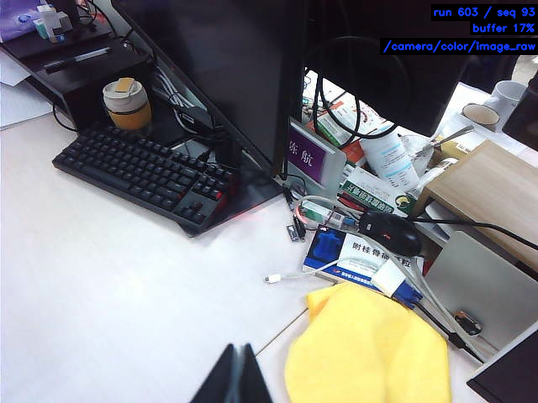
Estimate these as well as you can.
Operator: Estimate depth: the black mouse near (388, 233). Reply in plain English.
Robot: The depth is 65.8 cm.
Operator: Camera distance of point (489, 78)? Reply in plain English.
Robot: It's about 154.5 cm away.
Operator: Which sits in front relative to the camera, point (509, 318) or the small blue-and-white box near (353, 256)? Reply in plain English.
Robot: Point (509, 318), by the look of it.
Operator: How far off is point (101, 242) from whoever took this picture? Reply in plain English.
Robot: Its depth is about 68.0 cm.
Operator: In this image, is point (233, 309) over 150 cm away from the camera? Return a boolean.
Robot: false
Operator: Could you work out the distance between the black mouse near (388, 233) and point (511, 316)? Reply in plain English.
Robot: About 21.0 cm.
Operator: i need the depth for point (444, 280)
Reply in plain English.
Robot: It's about 59.7 cm away.
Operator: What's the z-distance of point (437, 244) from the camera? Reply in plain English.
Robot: Close to 64.3 cm.
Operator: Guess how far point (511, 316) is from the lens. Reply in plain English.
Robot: 53.2 cm or so.
